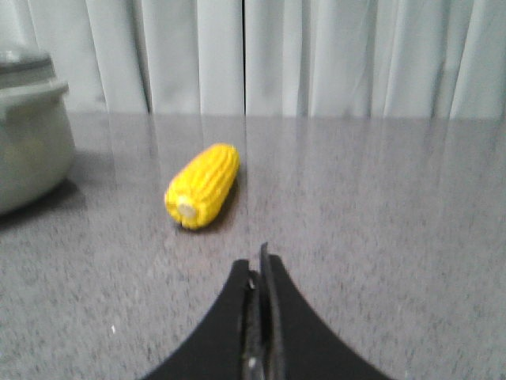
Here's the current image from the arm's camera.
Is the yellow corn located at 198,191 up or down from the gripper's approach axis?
down
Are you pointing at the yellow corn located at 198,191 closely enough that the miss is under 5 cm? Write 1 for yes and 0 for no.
0
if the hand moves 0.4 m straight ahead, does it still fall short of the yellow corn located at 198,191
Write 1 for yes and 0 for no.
0
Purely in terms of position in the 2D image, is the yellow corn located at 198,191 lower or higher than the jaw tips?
higher
